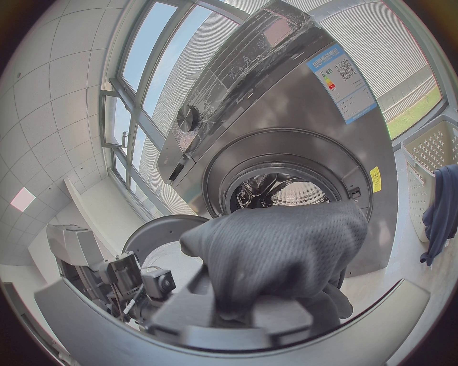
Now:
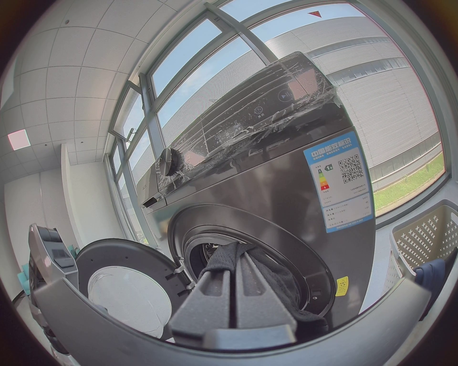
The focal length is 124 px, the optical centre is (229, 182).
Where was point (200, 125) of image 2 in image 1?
[210, 72]
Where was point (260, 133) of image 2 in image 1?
[269, 58]
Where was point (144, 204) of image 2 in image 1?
[170, 179]
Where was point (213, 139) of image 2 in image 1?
[228, 77]
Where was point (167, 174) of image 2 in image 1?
[189, 129]
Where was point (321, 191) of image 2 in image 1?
[330, 90]
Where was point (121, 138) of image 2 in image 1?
[117, 147]
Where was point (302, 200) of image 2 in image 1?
[318, 101]
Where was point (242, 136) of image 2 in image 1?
[254, 64]
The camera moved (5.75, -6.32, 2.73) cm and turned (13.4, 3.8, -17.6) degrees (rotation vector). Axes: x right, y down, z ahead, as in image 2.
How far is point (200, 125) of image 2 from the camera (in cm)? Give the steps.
Same point in image 1: (210, 72)
Lens distortion: too large to triangulate
Depth ≈ 19.6 cm
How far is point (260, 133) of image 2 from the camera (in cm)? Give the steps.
Same point in image 1: (269, 58)
Lens distortion: too large to triangulate
Depth ≈ 14.2 cm
